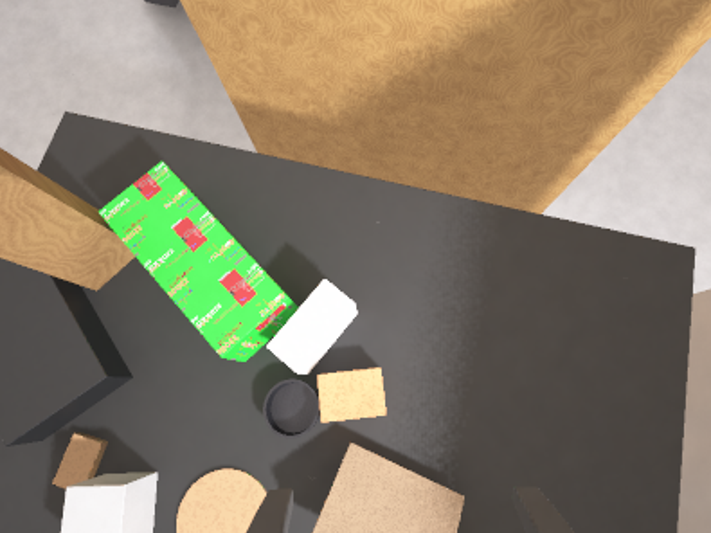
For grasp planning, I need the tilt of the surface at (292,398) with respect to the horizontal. Approximately 0°.
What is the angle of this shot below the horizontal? Approximately 74°.
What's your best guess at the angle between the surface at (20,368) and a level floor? Approximately 0°.
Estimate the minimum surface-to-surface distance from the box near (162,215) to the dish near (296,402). Approximately 1.8 inches.
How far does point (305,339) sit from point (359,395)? Approximately 3.2 inches.
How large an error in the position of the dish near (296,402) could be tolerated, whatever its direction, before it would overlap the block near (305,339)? Approximately 0.3 inches.
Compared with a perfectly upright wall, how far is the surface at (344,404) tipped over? Approximately 90°.
